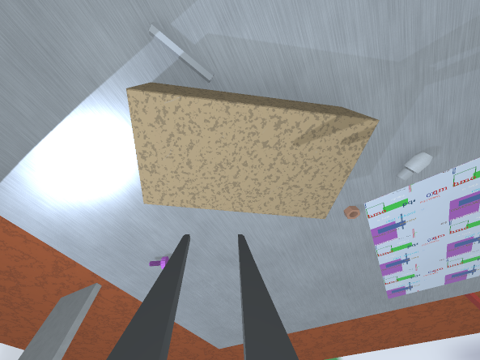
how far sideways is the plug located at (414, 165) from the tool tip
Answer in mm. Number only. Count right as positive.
+216
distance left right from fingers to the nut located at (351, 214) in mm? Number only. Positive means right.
+181
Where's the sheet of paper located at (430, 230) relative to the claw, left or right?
right
